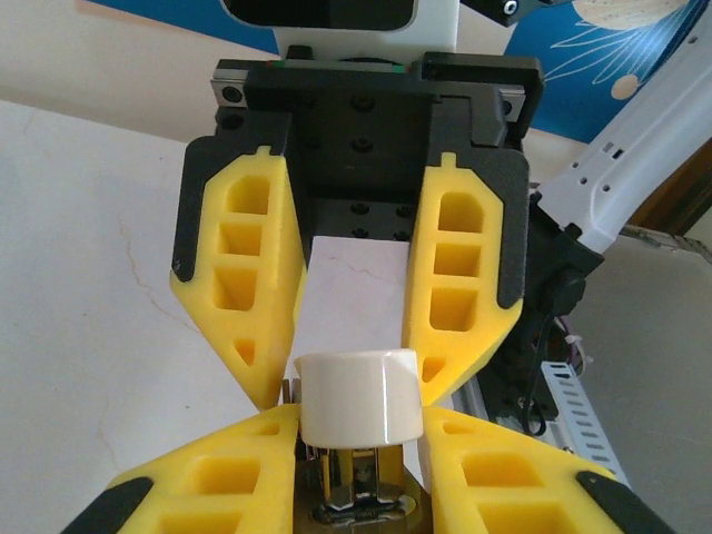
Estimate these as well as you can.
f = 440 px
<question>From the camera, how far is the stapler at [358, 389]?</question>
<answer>Close to 7.3 centimeters.</answer>
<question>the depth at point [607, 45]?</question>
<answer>56.2 centimeters or so.</answer>
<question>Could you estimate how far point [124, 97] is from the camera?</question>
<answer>60.6 centimeters or so.</answer>
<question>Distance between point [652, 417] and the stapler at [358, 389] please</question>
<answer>Straight line: 49.4 centimeters.</answer>
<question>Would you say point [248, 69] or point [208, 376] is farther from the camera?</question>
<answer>Point [208, 376] sits farther back.</answer>
